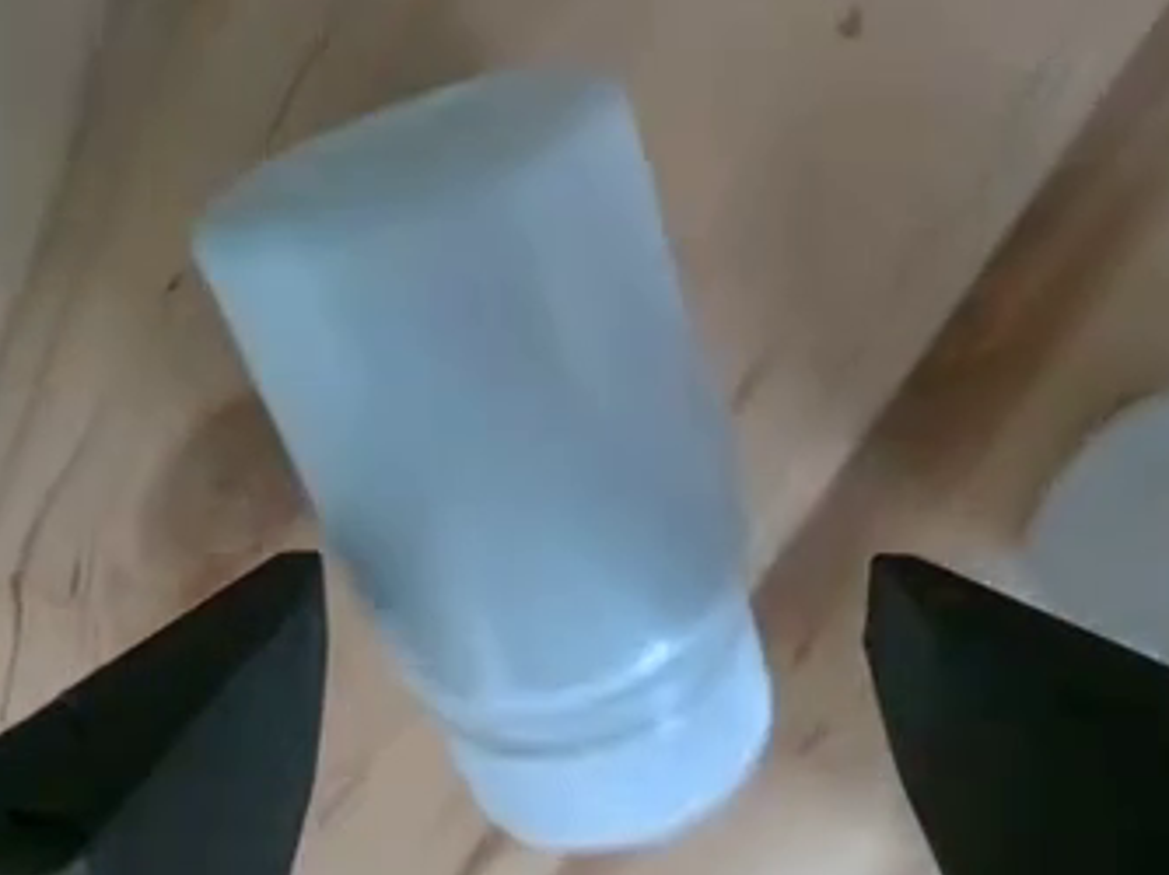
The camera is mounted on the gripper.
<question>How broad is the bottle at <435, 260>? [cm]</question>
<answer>3.6 cm</answer>
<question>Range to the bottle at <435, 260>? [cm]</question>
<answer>8.4 cm</answer>
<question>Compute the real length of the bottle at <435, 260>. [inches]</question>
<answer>2.9 in</answer>
